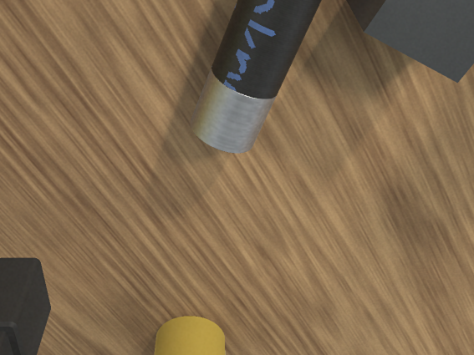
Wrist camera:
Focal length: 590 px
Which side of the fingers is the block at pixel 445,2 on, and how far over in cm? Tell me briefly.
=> 4.5 cm to the right, roughly.
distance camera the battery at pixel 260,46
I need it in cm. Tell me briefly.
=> 15.6 cm.
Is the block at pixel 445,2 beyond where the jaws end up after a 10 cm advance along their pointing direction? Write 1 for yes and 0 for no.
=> 0
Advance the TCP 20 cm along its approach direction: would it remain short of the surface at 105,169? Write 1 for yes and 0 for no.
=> 0
